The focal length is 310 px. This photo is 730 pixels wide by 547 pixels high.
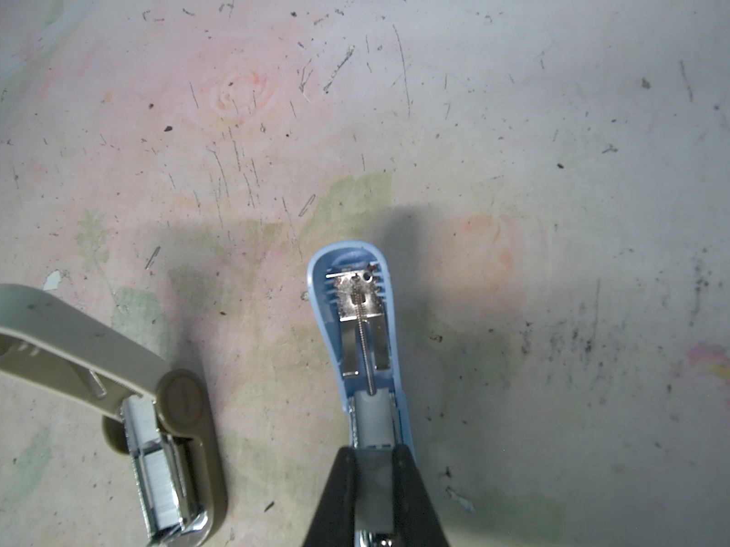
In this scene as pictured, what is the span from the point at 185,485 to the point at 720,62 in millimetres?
272

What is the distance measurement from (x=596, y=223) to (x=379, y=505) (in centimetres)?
12.7

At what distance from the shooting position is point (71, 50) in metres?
0.206

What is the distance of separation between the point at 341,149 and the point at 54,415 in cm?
19.1

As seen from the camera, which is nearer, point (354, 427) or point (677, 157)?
point (354, 427)

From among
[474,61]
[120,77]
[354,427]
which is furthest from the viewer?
[120,77]

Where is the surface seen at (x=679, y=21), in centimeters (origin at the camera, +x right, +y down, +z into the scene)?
(13.7, -10.3, 13.7)

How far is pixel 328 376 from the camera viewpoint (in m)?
0.132

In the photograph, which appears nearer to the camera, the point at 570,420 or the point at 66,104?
the point at 570,420

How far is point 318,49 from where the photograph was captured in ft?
0.556

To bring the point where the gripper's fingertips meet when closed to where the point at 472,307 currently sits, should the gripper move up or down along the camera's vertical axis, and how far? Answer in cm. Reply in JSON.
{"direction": "up", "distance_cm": 4.1}

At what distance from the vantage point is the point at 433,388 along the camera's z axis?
0.123 metres

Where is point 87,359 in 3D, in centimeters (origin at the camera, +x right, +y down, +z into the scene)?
(-9.3, 2.7, 10.3)

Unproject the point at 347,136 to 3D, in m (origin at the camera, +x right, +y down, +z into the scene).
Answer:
(-0.008, -0.063, 0.155)

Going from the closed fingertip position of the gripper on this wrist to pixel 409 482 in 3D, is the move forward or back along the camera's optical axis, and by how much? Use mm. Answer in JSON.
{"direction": "back", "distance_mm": 17}

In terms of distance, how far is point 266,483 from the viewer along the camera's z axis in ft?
0.423

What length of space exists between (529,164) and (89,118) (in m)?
0.246

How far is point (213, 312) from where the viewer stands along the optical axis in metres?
0.149

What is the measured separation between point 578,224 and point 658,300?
1.53 inches

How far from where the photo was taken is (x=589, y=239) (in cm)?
12.5

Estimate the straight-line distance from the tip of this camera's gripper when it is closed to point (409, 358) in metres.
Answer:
0.045

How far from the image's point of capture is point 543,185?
133mm

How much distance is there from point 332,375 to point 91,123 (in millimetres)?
202

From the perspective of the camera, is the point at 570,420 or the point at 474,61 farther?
the point at 474,61

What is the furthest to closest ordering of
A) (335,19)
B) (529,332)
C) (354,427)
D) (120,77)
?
(120,77)
(335,19)
(529,332)
(354,427)

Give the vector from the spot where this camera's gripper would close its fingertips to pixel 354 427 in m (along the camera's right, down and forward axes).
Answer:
(-0.004, -0.008, 0.005)

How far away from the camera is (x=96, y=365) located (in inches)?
4.15
